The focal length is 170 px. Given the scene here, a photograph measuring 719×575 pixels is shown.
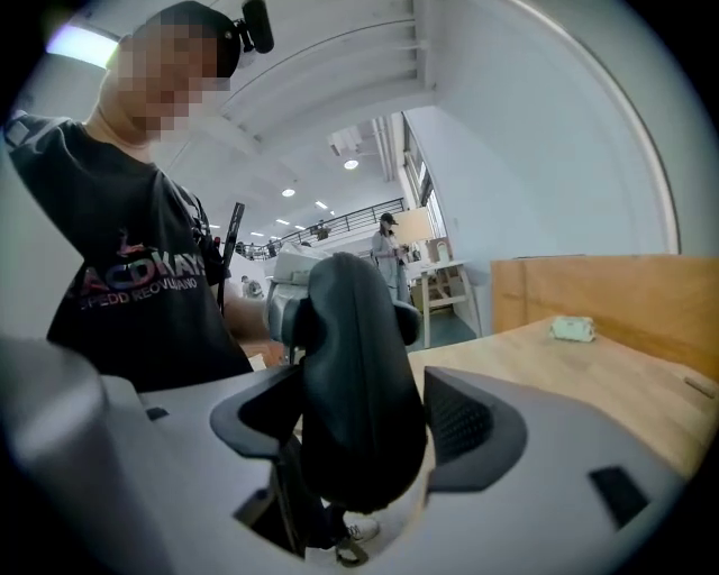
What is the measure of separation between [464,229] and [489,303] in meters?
0.896

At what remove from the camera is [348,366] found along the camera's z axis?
85 mm

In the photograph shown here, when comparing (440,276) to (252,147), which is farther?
(440,276)

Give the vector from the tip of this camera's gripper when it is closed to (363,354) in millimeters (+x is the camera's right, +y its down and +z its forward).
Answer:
(9, -13, -18)

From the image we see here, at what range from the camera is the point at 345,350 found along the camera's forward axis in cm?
8.9

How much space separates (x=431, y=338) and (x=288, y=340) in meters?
1.804

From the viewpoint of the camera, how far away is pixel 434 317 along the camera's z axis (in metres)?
2.166

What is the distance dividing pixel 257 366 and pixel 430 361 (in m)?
1.231

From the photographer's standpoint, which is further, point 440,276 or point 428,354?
point 440,276

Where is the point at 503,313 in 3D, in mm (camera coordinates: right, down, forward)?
(1020, 227, 983)

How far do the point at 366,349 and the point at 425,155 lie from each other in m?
3.047

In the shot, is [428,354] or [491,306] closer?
[428,354]

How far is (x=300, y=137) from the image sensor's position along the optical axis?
56.75 inches

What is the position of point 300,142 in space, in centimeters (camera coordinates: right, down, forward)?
(-65.3, -153.2, 148.3)

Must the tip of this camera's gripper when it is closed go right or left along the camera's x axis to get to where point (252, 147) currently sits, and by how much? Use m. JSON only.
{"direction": "left", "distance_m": 1.162}

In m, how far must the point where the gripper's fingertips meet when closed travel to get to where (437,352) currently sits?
0.627

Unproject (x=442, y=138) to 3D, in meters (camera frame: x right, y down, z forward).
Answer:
(0.896, -1.573, 1.419)

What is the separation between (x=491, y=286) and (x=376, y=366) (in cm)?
145.4

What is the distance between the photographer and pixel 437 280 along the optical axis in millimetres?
2129

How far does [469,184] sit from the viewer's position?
1.271 metres

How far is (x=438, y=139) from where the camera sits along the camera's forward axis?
1514 mm

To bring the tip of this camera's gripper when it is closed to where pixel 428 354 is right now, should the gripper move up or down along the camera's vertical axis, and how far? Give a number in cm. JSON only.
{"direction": "down", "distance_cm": 23.2}

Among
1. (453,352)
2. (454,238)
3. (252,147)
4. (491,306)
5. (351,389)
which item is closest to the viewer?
(351,389)

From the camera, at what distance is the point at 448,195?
1.843 metres

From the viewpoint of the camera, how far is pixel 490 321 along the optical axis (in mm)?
1191

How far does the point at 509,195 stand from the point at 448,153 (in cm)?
102.7

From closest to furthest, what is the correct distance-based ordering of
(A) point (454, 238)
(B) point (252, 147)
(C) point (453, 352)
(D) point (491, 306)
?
(C) point (453, 352) → (D) point (491, 306) → (B) point (252, 147) → (A) point (454, 238)
